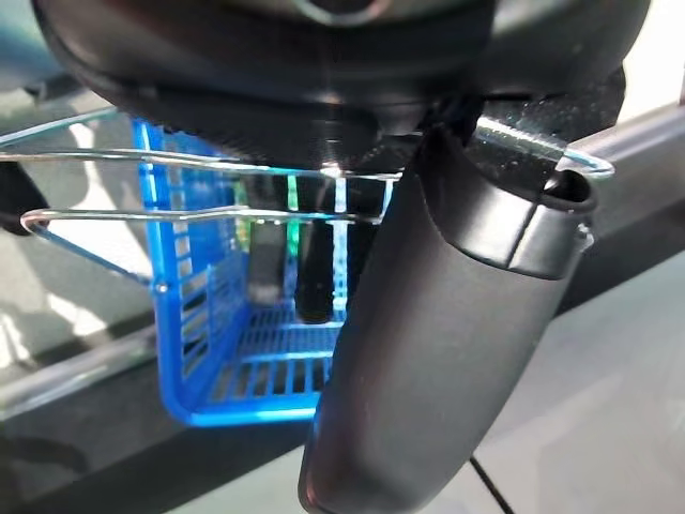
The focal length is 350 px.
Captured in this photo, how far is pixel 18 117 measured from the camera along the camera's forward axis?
0.448 metres

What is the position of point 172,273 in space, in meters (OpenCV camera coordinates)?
(-0.133, 0.014, 0.253)

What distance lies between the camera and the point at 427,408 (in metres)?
0.074

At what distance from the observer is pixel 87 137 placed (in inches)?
19.00

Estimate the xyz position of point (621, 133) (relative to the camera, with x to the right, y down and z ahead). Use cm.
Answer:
(53.5, -24.4, 68.8)

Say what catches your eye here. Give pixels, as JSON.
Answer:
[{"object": "wire handle", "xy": [194, 161]}]

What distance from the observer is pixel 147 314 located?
2.019ft

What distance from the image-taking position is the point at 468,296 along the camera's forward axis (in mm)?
65

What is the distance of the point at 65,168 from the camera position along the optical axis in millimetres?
498

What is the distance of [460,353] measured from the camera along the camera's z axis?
2.72 inches

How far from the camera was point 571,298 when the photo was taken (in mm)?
762
